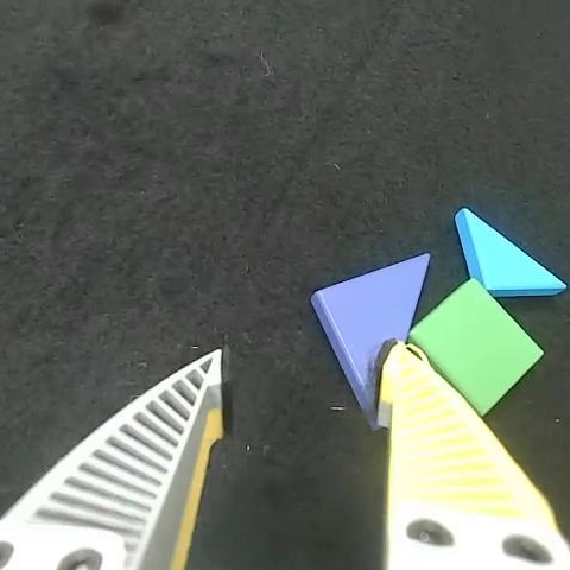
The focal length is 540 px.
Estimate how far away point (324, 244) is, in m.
0.197
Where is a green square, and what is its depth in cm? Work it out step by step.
Position in the image: (473, 341)
Edges: (438, 305), (513, 385)
Apparent span = √((513 − 438)² + (385 − 305)²) = 110 px
Actual span ≈ 3.5 cm
Distance = focal length × actual span ÷ apparent span = 540 × 3.5 ÷ 110 = 17.2 cm
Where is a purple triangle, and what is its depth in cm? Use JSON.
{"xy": [365, 311], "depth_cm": 17.9}
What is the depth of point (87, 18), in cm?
21.8
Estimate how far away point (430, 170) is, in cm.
21.8
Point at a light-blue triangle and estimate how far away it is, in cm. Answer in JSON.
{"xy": [507, 272], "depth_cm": 19.5}
